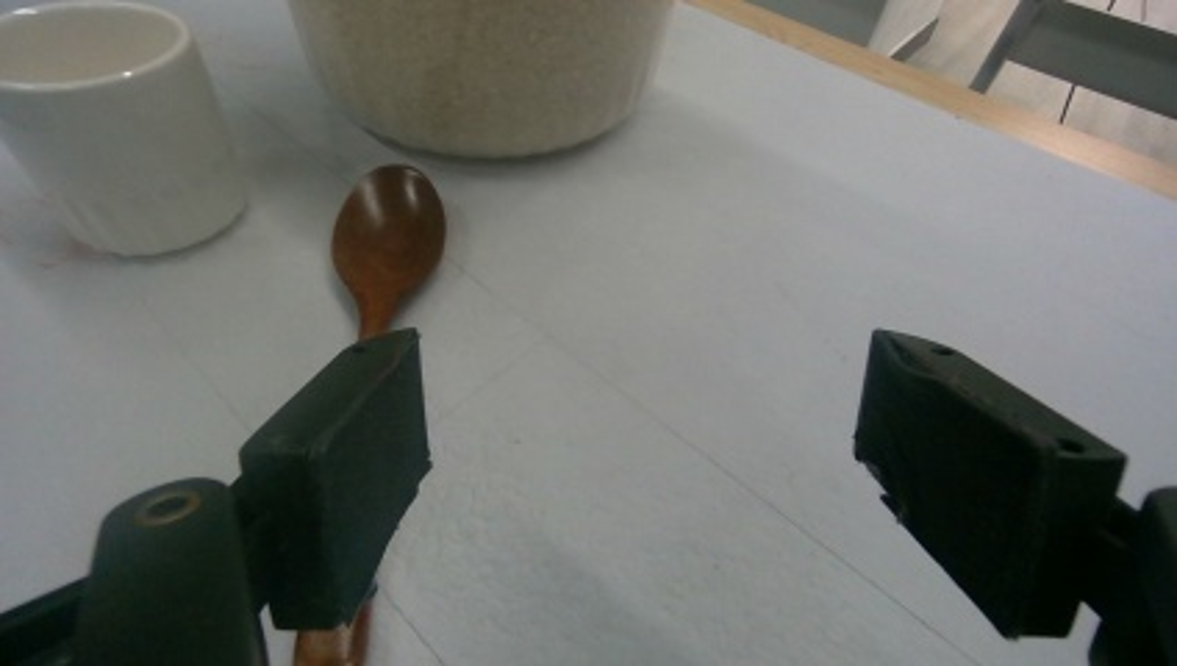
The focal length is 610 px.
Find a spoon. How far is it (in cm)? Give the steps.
Position in the image: (390, 223)
Endpoints: (339, 215), (422, 280)
Apparent size = √((422 - 339)² + (280 - 215)²) = 105 px
Physical size ≈ 4.0 cm
Distance from the camera = focal length × physical size / apparent size = 610 × 4.0 / 105 = 23.2 cm
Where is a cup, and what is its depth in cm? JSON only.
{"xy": [112, 123], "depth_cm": 18.2}
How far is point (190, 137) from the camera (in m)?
0.20
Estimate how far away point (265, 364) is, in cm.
19.7
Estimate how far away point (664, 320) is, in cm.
22.6
